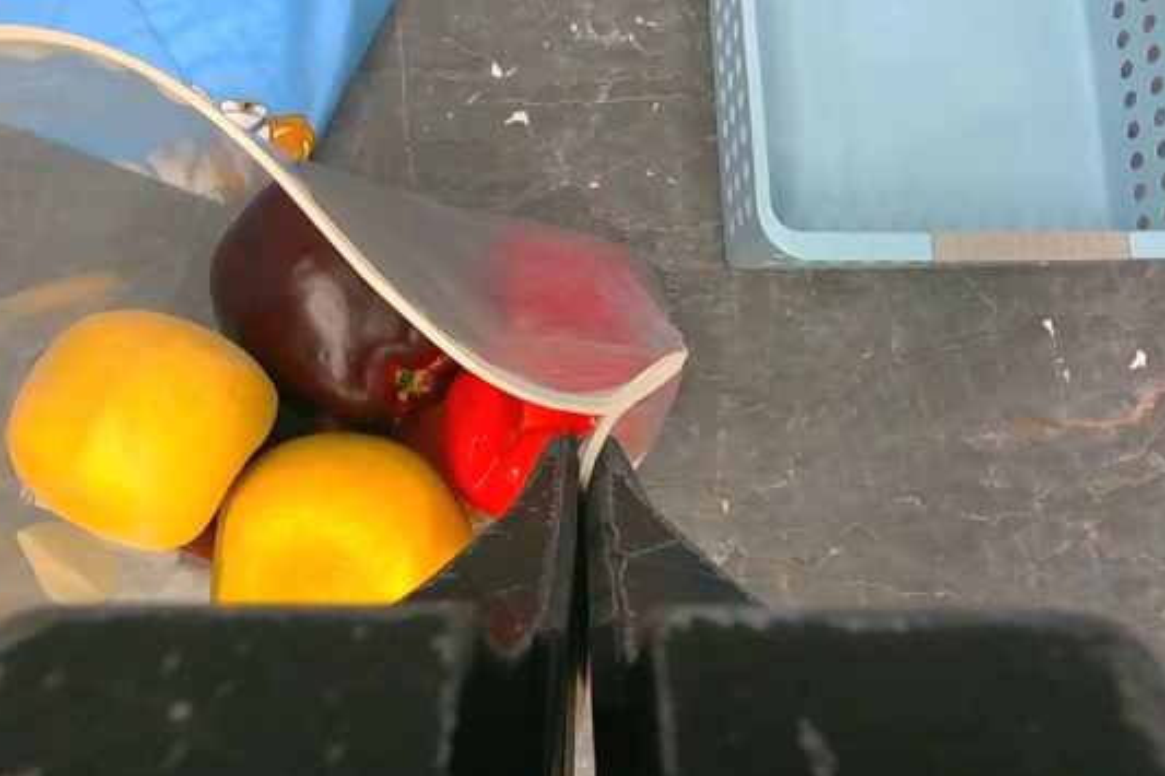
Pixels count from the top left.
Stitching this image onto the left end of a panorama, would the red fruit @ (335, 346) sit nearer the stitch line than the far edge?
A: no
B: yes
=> A: no
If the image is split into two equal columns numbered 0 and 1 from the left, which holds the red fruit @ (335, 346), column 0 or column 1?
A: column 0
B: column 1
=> A: column 0
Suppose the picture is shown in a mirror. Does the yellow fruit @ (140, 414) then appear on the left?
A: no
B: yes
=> A: no
